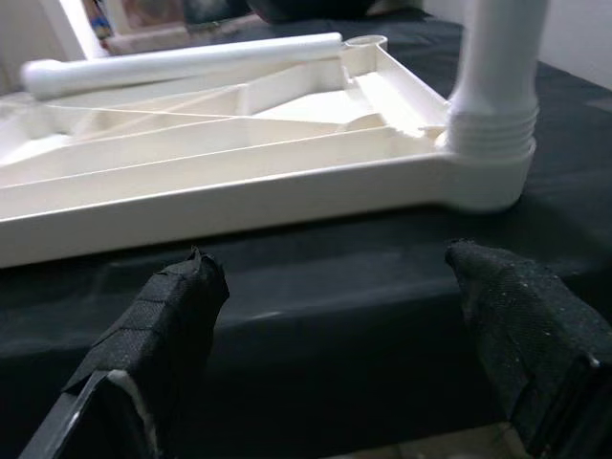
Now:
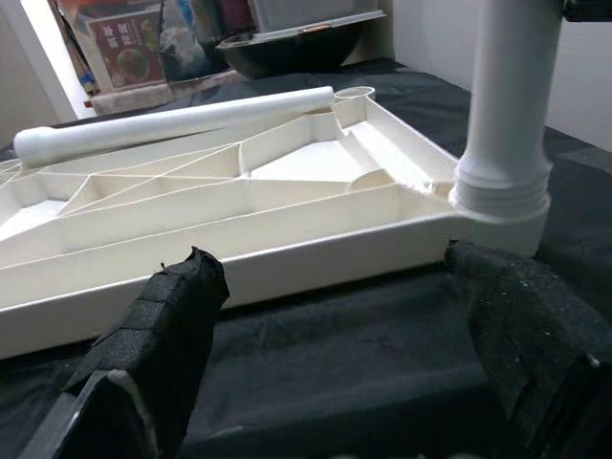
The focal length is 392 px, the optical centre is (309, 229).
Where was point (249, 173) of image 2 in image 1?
[263, 111]
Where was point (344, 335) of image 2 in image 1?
[346, 257]
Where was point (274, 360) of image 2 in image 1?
[277, 275]
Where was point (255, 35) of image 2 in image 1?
out of view
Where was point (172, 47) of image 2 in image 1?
out of view
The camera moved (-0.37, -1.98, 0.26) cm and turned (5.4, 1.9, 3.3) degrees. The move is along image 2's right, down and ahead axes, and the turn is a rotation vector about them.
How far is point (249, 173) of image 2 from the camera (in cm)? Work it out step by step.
Match in image 1: (263, 111)
Lens distortion: small
Without the rotation = (263, 111) rotated by (-5.4, -1.9, -3.3) degrees = (245, 153)
Shift in y = 153 - 173 = -20 px
Pixels from centre = 153 - 229 = -76 px
Depth = (focal length × move down - pixels from centre × move ahead) / shift = (392 × (-1.98) - (-76) × 0.26) / (-20) = (-776.16 - (-19.76)) / (-20) = -756.4 / (-20) = 37.8 cm
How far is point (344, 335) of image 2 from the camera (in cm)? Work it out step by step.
Match in image 1: (346, 257)
Lens distortion: small
Without the rotation = (346, 257) rotated by (-5.4, -1.9, -3.3) degrees = (336, 293)
Shift in y = 293 - 335 = -42 px
Pixels from centre = 293 - 229 = 64 px
Depth = (focal length × move down - pixels from centre × move ahead) / shift = (392 × (-1.98) - 64 × 0.26) / (-42) = (-776.16 - 16.64) / (-42) = -792.8 / (-42) = 18.9 cm
